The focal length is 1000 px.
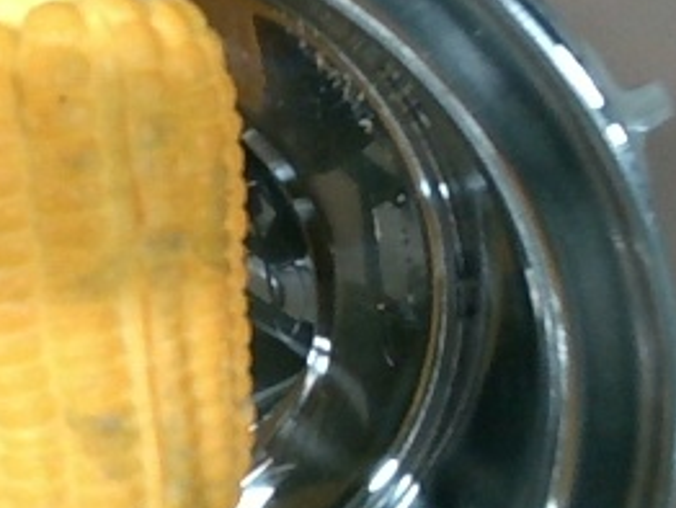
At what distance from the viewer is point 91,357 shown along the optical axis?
0.379 ft

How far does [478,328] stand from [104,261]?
5.89 inches

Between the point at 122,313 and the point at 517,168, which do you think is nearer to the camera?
the point at 122,313

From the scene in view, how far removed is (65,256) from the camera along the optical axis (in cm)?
11.2

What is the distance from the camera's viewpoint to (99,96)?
0.110m

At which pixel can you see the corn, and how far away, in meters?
(52, 388), 0.115 meters

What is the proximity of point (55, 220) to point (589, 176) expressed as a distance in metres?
0.104

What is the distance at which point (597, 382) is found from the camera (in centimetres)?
19.6

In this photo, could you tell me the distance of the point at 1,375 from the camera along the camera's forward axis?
11.4cm

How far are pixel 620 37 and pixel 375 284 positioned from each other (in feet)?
0.346

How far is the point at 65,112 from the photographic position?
0.356 feet

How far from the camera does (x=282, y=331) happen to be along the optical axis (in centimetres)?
28.2

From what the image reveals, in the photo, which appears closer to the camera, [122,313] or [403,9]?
[122,313]

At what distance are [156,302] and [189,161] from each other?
17 mm

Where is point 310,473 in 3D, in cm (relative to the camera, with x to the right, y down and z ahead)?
(-0.8, 6.0, 27.7)

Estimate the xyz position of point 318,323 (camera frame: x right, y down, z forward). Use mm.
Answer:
(-6, 19, 279)

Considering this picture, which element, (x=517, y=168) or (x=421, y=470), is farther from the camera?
(x=421, y=470)

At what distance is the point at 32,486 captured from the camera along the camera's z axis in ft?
0.389
